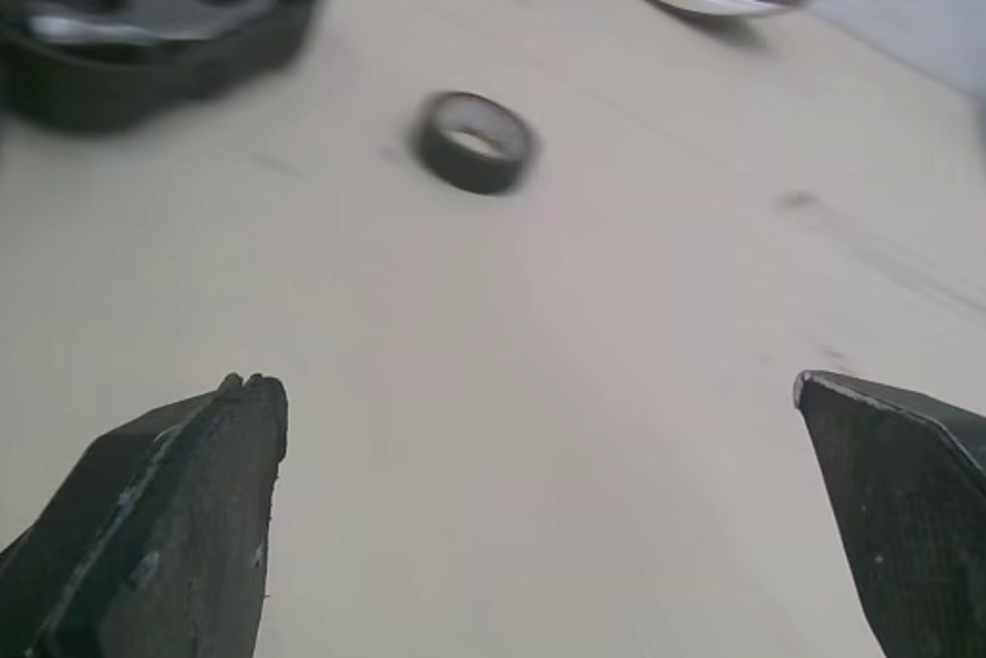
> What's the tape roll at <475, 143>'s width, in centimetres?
About 4.5 cm.
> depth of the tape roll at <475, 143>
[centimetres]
27.5 cm or so.
